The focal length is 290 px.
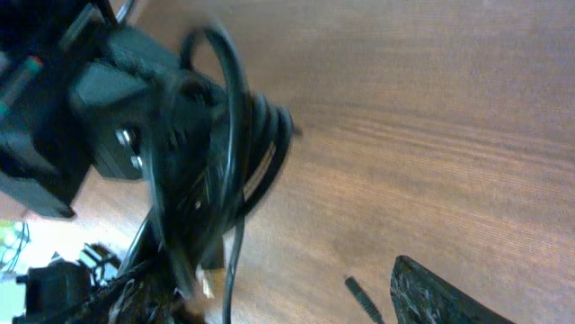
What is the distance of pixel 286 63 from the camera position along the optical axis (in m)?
0.519

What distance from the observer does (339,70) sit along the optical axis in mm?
460

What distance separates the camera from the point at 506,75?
34.3 cm

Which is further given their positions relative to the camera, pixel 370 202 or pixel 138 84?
pixel 370 202

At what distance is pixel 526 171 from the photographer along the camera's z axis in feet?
0.983

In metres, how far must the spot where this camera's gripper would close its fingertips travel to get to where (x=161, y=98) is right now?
0.087

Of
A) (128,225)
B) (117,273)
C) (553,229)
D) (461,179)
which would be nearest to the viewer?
(553,229)

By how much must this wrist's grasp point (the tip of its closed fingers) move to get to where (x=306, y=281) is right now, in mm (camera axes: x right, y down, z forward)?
(27, 113, 266)

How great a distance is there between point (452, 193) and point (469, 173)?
1.18 inches

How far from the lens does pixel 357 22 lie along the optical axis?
18.93 inches

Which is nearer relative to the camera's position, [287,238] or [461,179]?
[461,179]

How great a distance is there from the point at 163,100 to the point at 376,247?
0.295m

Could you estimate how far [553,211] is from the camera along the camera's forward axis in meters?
0.278

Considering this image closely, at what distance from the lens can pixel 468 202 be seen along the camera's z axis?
313 mm

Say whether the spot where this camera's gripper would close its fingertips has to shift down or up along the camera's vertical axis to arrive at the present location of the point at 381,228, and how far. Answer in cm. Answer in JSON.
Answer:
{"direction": "down", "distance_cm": 4.4}

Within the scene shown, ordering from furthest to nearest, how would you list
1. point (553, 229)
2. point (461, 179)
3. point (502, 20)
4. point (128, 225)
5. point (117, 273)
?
point (128, 225) > point (117, 273) > point (502, 20) > point (461, 179) > point (553, 229)

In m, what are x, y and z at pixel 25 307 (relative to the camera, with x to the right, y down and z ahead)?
(-0.282, 0.158, 0.314)

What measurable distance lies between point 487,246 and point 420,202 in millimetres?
75

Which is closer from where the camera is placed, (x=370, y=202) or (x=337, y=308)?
(x=337, y=308)

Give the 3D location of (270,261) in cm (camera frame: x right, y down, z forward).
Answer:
(-1.9, 13.4, 39.2)

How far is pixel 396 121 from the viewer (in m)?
0.384

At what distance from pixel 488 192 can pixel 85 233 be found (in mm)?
705

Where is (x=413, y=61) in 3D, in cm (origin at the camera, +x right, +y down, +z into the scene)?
(18.0, -14.0, 40.6)

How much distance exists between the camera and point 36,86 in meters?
0.107

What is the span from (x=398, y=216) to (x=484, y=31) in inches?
10.53

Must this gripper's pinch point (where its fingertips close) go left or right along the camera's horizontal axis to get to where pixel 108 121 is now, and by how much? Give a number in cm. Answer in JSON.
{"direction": "left", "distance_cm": 6.9}

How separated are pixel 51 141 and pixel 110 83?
0.103ft
